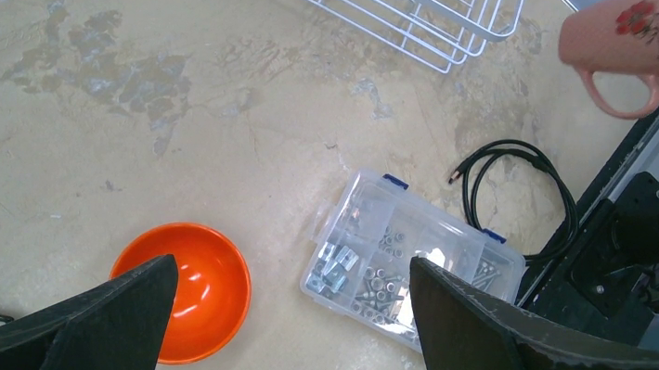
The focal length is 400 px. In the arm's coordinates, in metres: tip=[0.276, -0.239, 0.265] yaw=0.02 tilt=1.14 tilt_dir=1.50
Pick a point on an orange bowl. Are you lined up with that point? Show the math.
Orange bowl: at (214, 283)
Where the gripper would land, going straight down: (254, 298)
Offset right in the picture ~ -0.037 m
Offset up in the picture ~ 0.011 m
Picture right, in the arm's axes = (cos(yaw), sin(yaw)) = (cos(0.02), sin(0.02)) = (1.000, 0.020)
Picture up, in the arm's axes = (-sin(yaw), cos(yaw)) = (-0.020, 1.000)
Move = offset right * picture right + offset up * picture up = -0.037 * (1.000, 0.020) + 0.011 * (-0.020, 1.000) = (-0.037, 0.010) m
Goal = tip + move = (0.276, -0.239) + (-0.037, 0.010) = (0.239, -0.229) m
Distance to move = sqrt((-0.037)**2 + 0.010**2) = 0.038 m
Lined up (within 0.02 m)? 0.038 >= 0.02, so no
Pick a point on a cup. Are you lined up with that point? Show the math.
Cup: at (629, 35)
Where the gripper would land, going straight down: (254, 298)
Offset right in the picture ~ 0.291 m
Offset up in the picture ~ 0.205 m
Picture right, in the arm's axes = (cos(yaw), sin(yaw)) = (cos(0.02), sin(0.02)) = (1.000, 0.020)
Picture up, in the arm's axes = (-sin(yaw), cos(yaw)) = (-0.020, 1.000)
Move = offset right * picture right + offset up * picture up = 0.291 * (1.000, 0.020) + 0.205 * (-0.020, 1.000) = (0.287, 0.211) m
Goal = tip + move = (0.276, -0.239) + (0.287, 0.211) = (0.563, -0.028) m
Distance to move = sqrt(0.287**2 + 0.211**2) = 0.356 m
Lined up (within 0.02 m)? 0.356 >= 0.02, so no
